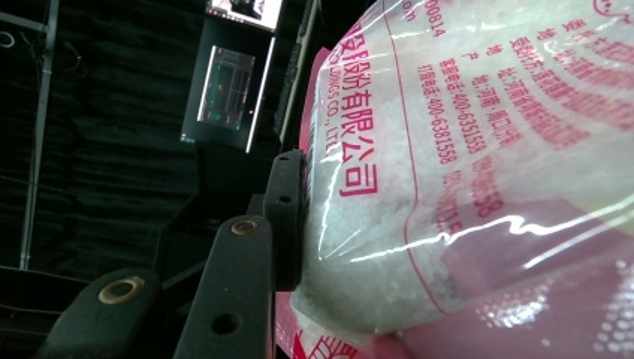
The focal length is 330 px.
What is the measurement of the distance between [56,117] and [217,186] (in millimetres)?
1179

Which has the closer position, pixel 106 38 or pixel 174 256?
pixel 174 256

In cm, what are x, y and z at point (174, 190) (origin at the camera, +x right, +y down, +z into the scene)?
(-95.8, 7.3, 217.4)

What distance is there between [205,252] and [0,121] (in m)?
1.639

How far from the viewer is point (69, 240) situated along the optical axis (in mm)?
2239

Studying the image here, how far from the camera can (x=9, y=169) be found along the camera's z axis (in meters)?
2.119

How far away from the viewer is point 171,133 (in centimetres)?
209.4

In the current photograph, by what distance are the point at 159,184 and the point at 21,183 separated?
90.6 cm

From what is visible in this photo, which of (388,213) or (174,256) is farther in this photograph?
(174,256)

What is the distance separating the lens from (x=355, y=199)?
8.8 cm

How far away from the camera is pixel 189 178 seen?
2.158 meters

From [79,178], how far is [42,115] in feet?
1.441

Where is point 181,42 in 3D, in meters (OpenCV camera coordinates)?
(-0.830, -0.842, 1.981)

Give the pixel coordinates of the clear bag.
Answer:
(449, 186)

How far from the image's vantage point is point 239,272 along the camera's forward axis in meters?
0.064

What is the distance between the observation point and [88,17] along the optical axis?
1922 mm

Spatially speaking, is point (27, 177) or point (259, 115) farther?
point (27, 177)

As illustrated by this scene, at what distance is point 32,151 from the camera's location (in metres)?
2.099
